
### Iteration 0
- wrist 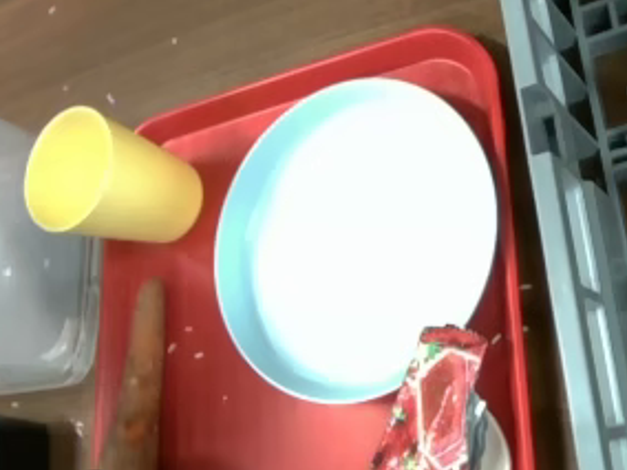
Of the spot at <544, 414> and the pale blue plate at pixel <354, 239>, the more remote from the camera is the pale blue plate at pixel <354, 239>.
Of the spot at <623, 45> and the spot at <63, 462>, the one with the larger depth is the spot at <63, 462>.

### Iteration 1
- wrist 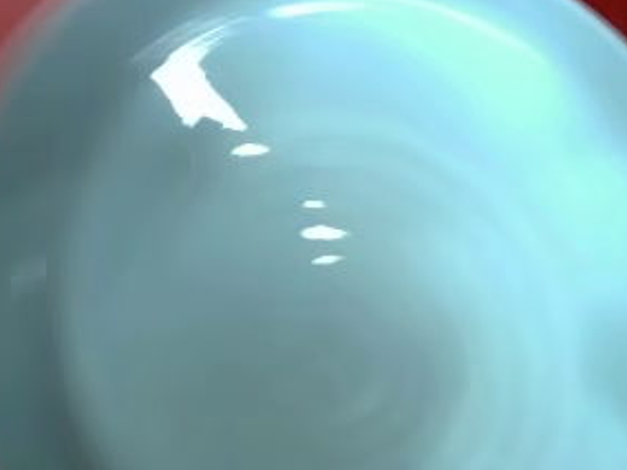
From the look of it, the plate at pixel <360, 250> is 16.2 centimeters from the camera.
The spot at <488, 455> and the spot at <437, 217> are 5.5 centimeters apart.
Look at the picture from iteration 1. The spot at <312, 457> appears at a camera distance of 17.6 centimeters.

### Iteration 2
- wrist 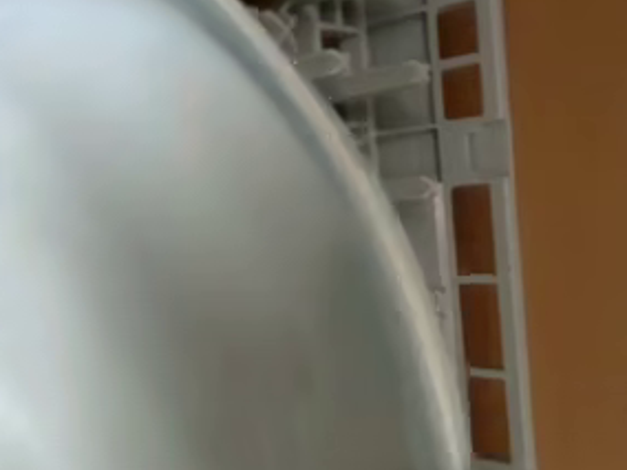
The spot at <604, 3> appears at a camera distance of 45.8 centimeters.
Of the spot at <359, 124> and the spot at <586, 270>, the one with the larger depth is the spot at <586, 270>.
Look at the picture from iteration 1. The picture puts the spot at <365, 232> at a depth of 16.0 centimeters.
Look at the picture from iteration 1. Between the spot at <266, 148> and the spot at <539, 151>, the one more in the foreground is the spot at <539, 151>.

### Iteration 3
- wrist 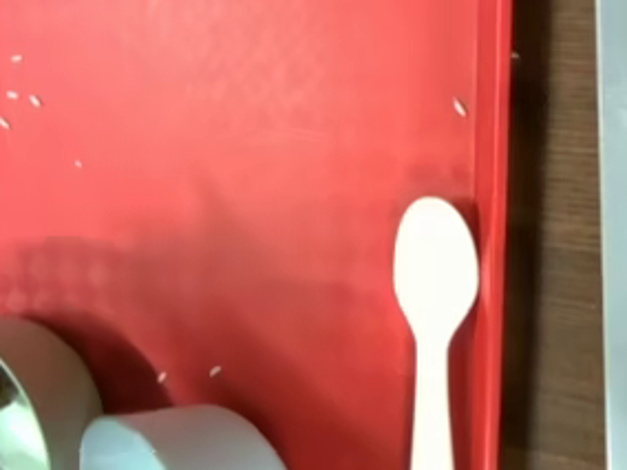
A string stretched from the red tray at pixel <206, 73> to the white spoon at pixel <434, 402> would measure 16.3 centimeters.
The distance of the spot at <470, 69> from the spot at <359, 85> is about 4.5 centimeters.
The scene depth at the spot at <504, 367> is 26.8 centimeters.
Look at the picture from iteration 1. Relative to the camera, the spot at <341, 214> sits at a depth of 16.2 centimeters.
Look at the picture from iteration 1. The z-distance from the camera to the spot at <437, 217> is 15.2 centimeters.
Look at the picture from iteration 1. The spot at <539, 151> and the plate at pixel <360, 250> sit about 4.6 centimeters from each other.
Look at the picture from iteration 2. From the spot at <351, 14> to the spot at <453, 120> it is 8.1 centimeters.
